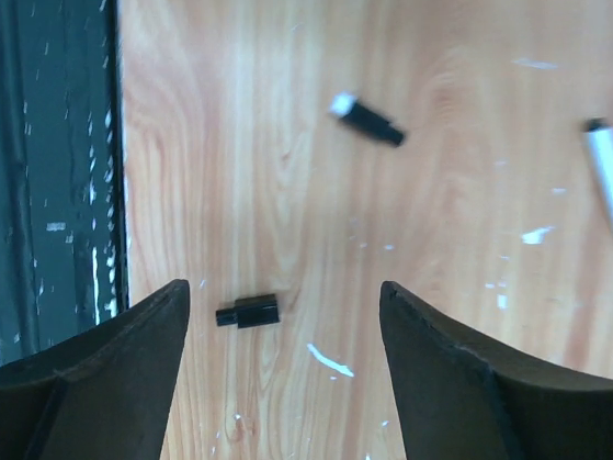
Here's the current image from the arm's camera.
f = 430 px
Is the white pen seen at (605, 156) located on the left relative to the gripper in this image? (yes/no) No
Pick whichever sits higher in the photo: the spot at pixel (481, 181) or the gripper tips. The spot at pixel (481, 181)
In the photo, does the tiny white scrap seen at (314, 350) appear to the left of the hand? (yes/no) No
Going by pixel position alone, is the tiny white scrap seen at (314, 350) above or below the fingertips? Below
